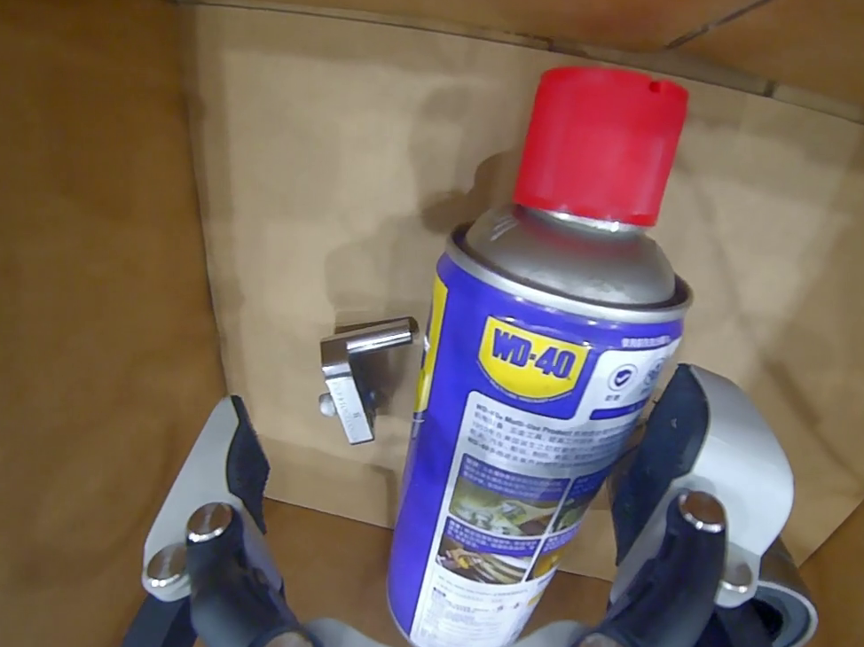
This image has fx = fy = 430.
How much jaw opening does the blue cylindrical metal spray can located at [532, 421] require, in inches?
2.2 inches
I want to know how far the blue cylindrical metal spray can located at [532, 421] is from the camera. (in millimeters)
95 millimeters
